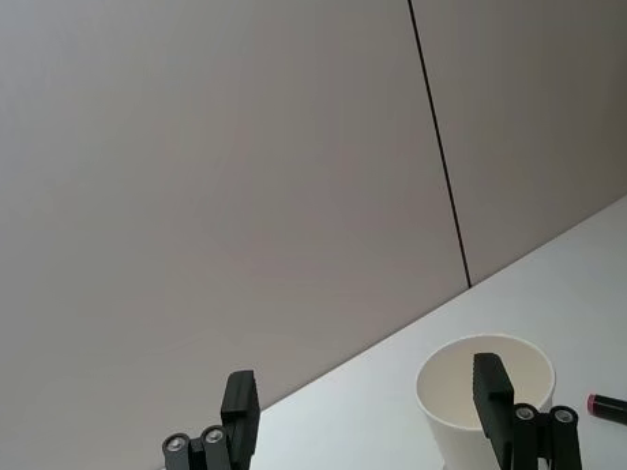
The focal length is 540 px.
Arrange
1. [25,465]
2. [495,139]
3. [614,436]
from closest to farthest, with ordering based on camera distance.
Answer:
[614,436], [25,465], [495,139]

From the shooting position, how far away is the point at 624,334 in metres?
0.537

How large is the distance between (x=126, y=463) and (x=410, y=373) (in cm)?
30.7

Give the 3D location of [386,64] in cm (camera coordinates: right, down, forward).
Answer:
(8.0, -18.6, 57.4)

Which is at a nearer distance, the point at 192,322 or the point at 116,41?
the point at 116,41

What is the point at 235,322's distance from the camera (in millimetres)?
581

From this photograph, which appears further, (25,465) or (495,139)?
(495,139)

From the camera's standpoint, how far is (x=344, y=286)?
634 mm

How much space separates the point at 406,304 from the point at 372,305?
53 millimetres

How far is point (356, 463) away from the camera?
474 millimetres

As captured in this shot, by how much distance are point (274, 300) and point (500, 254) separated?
1.125 ft

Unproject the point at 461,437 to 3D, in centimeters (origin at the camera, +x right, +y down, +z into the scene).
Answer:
(9.4, 12.9, 34.2)

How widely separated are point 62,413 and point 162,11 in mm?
383

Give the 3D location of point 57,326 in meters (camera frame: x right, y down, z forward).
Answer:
(-0.231, 0.082, 0.499)

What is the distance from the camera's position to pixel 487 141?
674 millimetres

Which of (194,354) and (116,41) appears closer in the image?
(116,41)

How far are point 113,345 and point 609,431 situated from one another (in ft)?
1.466

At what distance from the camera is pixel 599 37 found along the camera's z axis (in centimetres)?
71.0

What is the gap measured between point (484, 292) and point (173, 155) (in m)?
0.385

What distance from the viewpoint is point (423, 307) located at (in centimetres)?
70.2

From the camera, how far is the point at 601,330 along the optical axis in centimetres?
54.7

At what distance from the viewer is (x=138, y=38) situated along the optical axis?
1.498 ft

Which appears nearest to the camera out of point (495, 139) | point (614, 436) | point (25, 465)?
point (614, 436)
